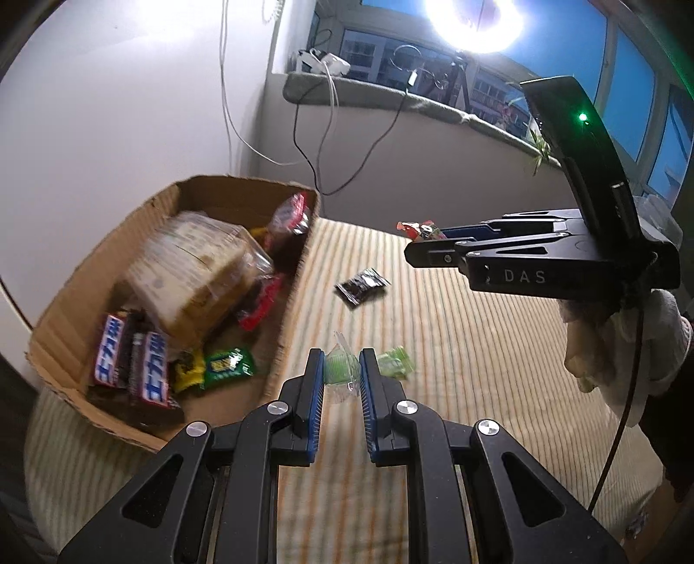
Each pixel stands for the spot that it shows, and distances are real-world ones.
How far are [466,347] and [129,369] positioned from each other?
0.906 ft

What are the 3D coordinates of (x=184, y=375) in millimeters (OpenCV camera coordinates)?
(-99, 55, 142)

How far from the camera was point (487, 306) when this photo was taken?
0.278 metres

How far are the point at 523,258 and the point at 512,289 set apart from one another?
0.015 m

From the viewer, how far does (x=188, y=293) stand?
142mm

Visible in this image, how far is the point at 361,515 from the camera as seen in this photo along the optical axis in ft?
0.378

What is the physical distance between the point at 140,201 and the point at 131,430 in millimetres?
262

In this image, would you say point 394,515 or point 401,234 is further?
point 401,234

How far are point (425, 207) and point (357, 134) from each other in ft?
0.827

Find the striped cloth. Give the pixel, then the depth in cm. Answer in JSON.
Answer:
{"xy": [478, 355], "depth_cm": 22.4}

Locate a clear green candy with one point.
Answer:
(339, 371)

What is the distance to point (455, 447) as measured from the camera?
0.061 metres

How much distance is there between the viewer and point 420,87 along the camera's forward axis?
53.6cm

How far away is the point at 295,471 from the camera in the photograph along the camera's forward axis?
0.131m

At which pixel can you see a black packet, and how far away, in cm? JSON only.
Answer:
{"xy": [361, 286], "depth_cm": 24.8}

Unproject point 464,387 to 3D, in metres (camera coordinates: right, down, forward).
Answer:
(0.103, 0.083, 0.197)

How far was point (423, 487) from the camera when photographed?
0.045 meters

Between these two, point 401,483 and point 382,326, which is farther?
point 382,326

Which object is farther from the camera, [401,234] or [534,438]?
[401,234]

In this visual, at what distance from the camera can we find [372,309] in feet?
0.797
